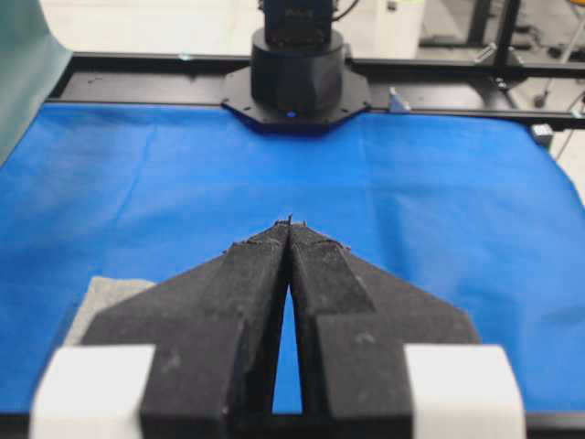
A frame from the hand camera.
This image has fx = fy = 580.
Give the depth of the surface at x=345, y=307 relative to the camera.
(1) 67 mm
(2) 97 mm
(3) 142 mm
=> 2
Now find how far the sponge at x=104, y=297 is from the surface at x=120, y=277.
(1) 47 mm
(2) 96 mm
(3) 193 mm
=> 1
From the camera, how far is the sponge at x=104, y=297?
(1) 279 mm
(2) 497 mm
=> 2
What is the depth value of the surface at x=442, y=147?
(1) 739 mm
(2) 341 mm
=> 1
